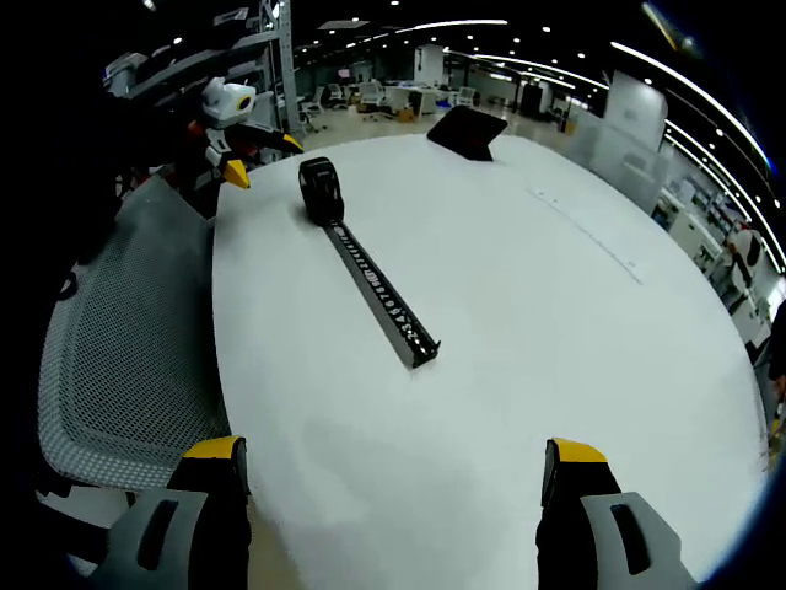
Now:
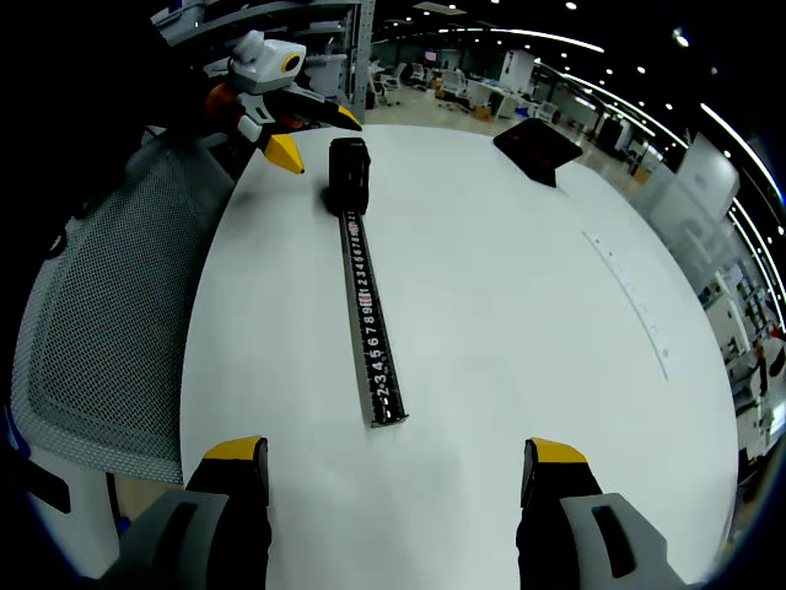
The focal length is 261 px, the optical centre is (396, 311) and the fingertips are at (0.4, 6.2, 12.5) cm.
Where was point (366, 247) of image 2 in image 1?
[356, 242]
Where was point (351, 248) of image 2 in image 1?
[346, 247]
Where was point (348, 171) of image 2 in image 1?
[324, 186]
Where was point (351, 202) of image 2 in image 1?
[329, 212]
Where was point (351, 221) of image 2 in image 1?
[335, 226]
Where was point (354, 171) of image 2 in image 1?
[328, 185]
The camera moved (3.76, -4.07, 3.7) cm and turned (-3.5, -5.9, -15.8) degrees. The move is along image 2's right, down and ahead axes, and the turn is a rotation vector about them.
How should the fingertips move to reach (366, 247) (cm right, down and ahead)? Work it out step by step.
Match in image 1: (356, 242)
Lens distortion: small
With the camera's turn undone = (356, 242) rotated by (3.5, 5.9, 15.8) degrees = (405, 221)
Disparity in x = 405 - 366 = 39 px
Pixels from centre = 405 - 396 = 9 px
Depth = (focal length * move right - pixels from centre * move ahead) / disparity = (261 * 3.76 - 9 * 3.7) / 39 = (981.36 - 33.3) / 39 = 948.06 / 39 = 24.3 cm
Right of the camera = (x - centre x) * depth / focal length = (366 - 396) * 24.3 / 261 = -2.8 cm
Down from the camera = (y - centre y) * depth / focal length = (247 - 311) * 24.3 / 261 = -6.0 cm
From the fingertips = (right, down, depth) - fingertips = (-2.8, -6.0, 24.3) - (0.4, 6.2, 12.5) = (-3.2, -12.2, 11.8) cm
Between the fingers? no
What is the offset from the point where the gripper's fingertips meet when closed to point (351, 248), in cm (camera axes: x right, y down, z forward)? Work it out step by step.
Match in image 1: (346, 247)
Lens distortion: small
With the camera's turn undone = (346, 247) rotated by (3.5, 5.9, 15.8) degrees = (394, 223)
Disparity in x = 394 - 351 = 43 px
Pixels from centre = 394 - 396 = -2 px
Depth = (focal length * move right - pixels from centre * move ahead) / disparity = (261 * 3.76 - (-2) * 3.7) / 43 = (981.36 - (-7.4)) / 43 = 988.76 / 43 = 23.0 cm
Right of the camera: about -4.1 cm
Down from the camera: about -5.7 cm
From the fingertips = (right, down, depth) - fingertips = (-4.1, -5.7, 23.0) - (0.4, 6.2, 12.5) = (-4.5, -11.9, 10.5) cm
Between the fingers? no
